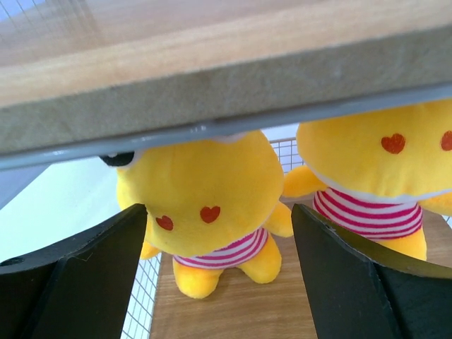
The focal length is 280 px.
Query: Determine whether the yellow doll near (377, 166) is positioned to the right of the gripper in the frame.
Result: yes
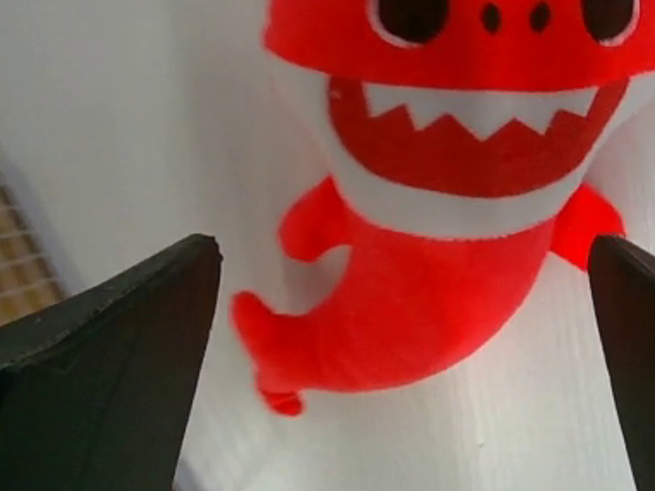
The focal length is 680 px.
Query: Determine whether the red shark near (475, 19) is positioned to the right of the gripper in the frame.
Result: yes
